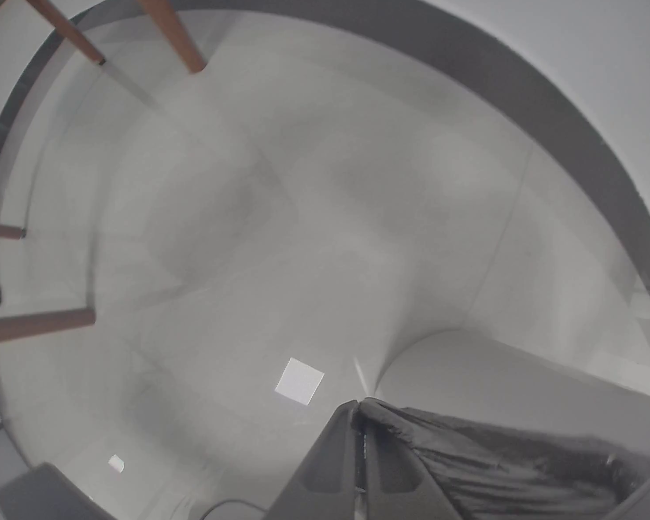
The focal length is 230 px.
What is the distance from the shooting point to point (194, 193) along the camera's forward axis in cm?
27.7

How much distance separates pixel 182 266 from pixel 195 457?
306 mm

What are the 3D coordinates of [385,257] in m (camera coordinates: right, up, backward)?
(0.068, 0.004, -0.251)

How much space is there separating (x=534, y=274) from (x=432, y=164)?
0.202 meters

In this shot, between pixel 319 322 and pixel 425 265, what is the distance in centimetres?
13.8

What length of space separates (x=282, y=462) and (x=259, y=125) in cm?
45.6

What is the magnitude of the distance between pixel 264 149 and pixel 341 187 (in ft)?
0.355

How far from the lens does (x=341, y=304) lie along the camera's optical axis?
253mm

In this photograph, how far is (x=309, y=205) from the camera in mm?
261

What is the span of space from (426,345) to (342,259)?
0.135 metres

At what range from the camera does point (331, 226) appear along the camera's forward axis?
258 millimetres

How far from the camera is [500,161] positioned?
24.1 cm

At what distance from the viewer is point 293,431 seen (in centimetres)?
25.2

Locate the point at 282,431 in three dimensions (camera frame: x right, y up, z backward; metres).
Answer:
(-0.063, -0.223, -0.253)

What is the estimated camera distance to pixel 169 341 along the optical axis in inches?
10.82

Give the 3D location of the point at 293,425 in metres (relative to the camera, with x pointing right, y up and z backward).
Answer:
(-0.047, -0.213, -0.252)

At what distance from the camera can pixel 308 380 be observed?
0.828 feet

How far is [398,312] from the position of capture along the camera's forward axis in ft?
0.810
